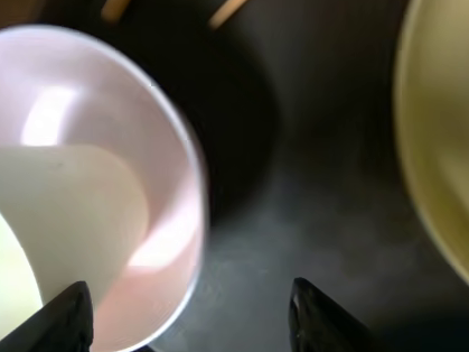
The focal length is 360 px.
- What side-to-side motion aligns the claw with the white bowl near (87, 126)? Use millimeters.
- left by 43 mm
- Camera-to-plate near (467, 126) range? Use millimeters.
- around 122 mm
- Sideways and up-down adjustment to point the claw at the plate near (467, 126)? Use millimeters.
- right by 96 mm / up by 37 mm
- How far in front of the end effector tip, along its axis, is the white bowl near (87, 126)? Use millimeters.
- around 83 mm
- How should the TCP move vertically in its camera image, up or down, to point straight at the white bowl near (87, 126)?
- up
